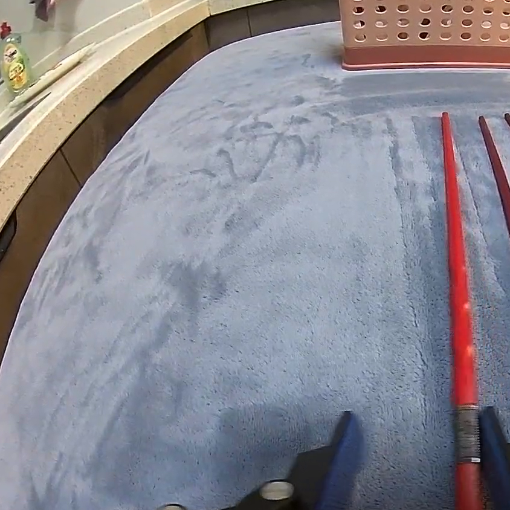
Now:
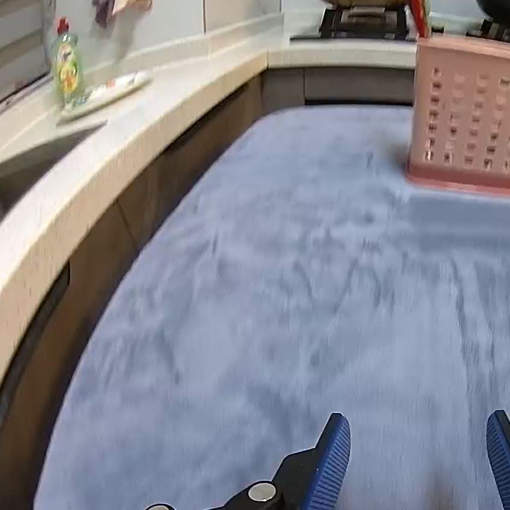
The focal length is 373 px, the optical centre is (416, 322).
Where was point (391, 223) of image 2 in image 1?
[322, 99]
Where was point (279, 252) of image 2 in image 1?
[206, 145]
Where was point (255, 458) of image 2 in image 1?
[160, 333]
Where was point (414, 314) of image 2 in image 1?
[341, 165]
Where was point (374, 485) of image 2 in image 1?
[286, 341]
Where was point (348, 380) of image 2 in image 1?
[263, 236]
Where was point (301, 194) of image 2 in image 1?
[233, 97]
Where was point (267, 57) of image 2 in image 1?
[209, 6]
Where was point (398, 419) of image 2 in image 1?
[317, 264]
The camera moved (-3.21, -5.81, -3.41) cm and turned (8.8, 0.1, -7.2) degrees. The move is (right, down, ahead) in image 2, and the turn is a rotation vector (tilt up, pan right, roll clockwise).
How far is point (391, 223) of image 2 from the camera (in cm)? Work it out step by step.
Match in image 1: (322, 99)
Lens distortion: too large to triangulate
Depth by eye ≈ 30.2 cm
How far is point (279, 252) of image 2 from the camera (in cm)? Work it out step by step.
Match in image 1: (206, 145)
Lens distortion: too large to triangulate
Depth by eye ≈ 26.9 cm
